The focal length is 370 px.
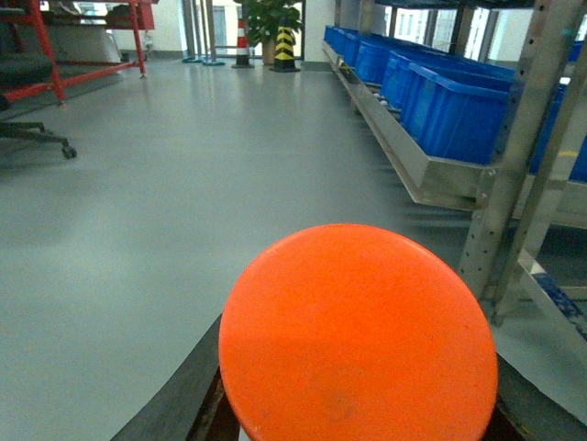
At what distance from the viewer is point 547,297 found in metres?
0.690

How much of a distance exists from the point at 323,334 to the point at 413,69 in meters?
1.076

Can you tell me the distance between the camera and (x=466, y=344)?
0.063 metres

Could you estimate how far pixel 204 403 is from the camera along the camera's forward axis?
0.064m

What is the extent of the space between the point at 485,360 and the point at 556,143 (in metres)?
0.766

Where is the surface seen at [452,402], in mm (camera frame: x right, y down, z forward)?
(25, 29, 60)

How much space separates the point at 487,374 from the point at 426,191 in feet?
2.745

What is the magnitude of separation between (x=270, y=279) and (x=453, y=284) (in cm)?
3.3

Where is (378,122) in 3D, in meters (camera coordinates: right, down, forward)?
(0.264, -0.356, 1.233)

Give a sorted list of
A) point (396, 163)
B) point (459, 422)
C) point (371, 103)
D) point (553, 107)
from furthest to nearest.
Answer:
1. point (371, 103)
2. point (396, 163)
3. point (553, 107)
4. point (459, 422)

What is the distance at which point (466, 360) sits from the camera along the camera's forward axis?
2.45 inches

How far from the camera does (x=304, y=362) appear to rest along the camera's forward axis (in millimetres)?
62

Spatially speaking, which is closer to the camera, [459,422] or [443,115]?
[459,422]

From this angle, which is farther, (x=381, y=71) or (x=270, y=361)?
(x=381, y=71)

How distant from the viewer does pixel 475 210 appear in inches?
32.43

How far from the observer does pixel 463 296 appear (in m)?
0.066

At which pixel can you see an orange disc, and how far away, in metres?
[359, 334], 0.062 metres

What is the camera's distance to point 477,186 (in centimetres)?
81.8
